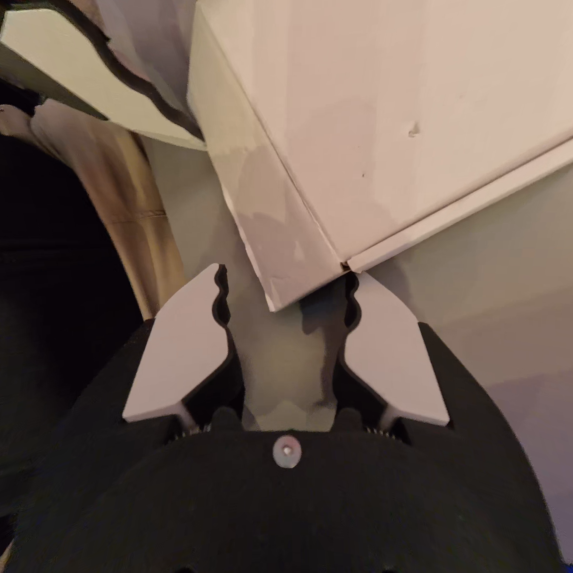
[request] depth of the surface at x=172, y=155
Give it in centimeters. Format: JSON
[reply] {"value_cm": 19.6}
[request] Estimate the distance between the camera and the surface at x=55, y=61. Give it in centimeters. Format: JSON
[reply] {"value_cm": 10.8}
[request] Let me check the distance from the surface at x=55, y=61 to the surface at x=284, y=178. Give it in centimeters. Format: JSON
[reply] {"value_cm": 11.6}
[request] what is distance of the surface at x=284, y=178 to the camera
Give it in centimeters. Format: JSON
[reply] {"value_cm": 10.6}
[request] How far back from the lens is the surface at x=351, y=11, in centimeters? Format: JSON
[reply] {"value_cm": 8.7}
